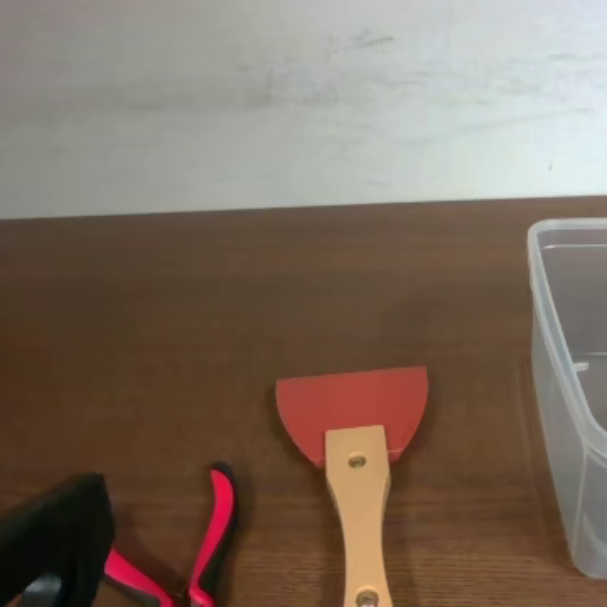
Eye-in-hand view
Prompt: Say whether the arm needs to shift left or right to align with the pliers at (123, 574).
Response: left

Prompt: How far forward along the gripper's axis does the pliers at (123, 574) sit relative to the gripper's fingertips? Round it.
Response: 4 inches or so.

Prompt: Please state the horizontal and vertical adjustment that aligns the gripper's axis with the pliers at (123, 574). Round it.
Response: The gripper should go 5 inches left and 6 inches down.

